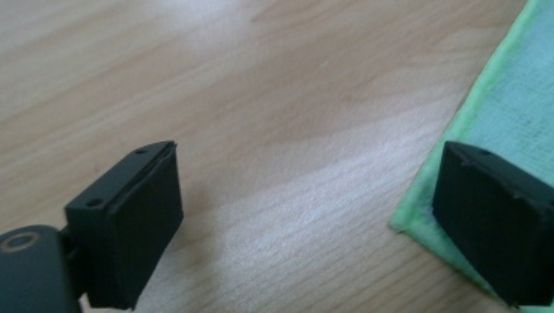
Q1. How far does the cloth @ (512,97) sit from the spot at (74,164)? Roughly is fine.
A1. 154 mm.

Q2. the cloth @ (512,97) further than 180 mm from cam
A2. No.

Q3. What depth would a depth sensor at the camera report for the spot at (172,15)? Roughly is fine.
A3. 146 mm.

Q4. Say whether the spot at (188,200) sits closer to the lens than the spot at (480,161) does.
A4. No.

